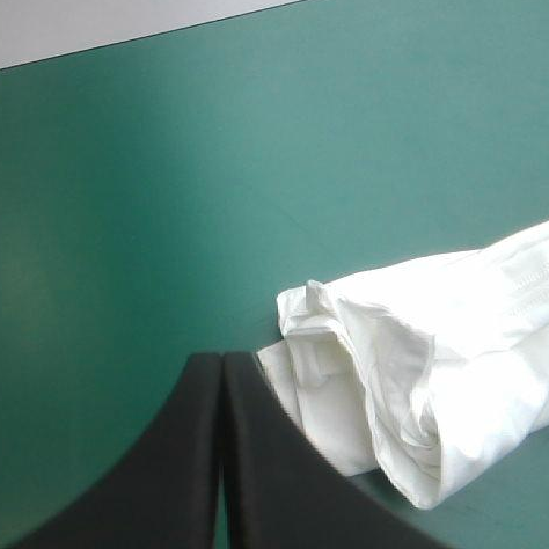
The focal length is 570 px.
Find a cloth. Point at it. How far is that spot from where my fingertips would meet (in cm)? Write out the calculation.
Where the fingertips would meet: at (227, 393), depth ≈ 12.0 cm
Cloth: at (416, 368), depth ≈ 39.2 cm
Forward = object depth - fingertip depth = 39.2 - 12.0 = 27.2 cm
Right of the fingertips ≈ 13.2 cm
Down from the fingertips ≈ 5.5 cm
Distance = sqrt(forward^2 + right^2 + down^2) = sqrt(27.2^2 + 13.2^2 + 5.5^2) = 30.7 cm
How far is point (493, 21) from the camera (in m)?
0.557
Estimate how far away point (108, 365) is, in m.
0.451
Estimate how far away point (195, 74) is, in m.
0.572
